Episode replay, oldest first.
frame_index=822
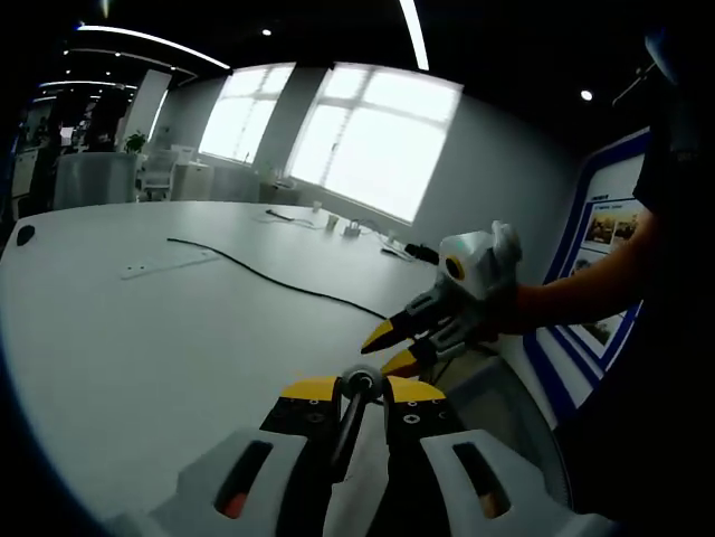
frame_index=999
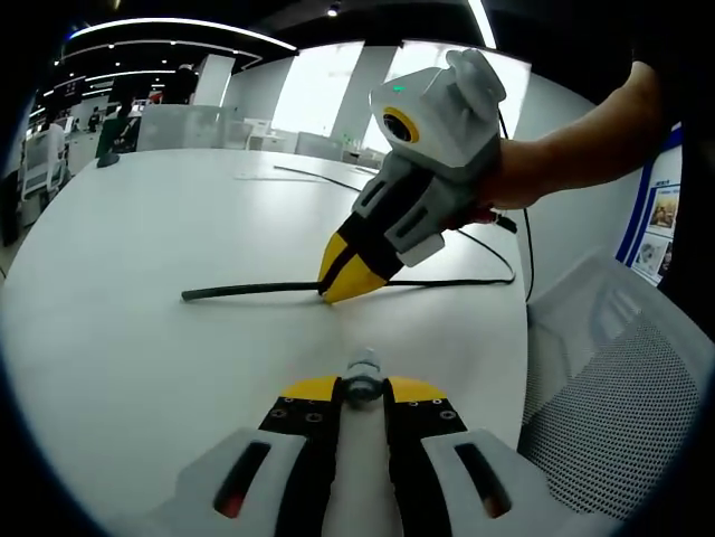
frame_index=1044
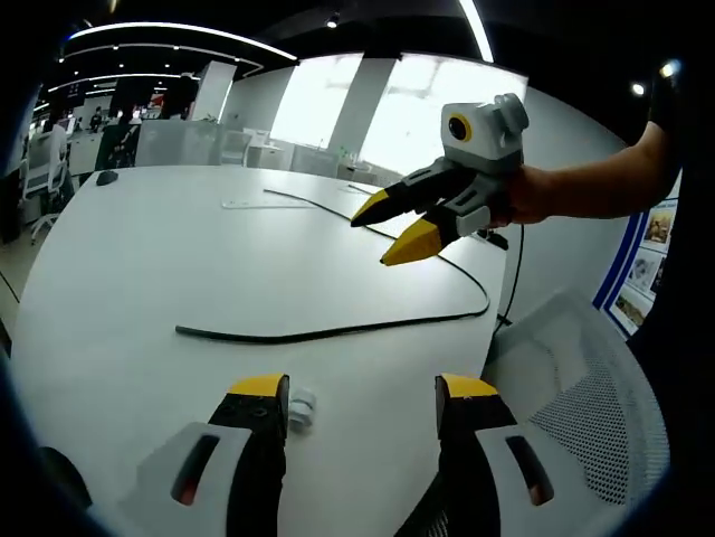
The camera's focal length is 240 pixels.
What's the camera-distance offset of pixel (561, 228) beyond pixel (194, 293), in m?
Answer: I'd say 1.48 m.
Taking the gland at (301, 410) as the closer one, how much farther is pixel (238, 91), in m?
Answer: Pixel (238, 91) is 4.70 m farther back.
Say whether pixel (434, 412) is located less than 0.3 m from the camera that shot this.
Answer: Yes
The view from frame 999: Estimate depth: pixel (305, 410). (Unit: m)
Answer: I'd say 0.08 m.
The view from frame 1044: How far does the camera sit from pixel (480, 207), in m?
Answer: That's 0.17 m.
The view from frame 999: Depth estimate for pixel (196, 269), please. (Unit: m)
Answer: Depth: 0.17 m.
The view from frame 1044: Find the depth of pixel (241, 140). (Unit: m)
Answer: Maybe 2.89 m.
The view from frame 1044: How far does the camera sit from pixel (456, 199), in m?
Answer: The camera is 0.19 m from pixel (456, 199).
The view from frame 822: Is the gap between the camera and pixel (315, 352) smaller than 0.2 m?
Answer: No
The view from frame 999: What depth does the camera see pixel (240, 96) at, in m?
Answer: 4.68 m from the camera.
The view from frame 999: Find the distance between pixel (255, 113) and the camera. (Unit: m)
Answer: Roughly 4.46 m.
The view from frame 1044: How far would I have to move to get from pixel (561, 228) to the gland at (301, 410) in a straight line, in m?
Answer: Looks like 2.63 m.
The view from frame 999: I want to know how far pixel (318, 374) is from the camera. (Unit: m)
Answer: Close to 0.13 m.
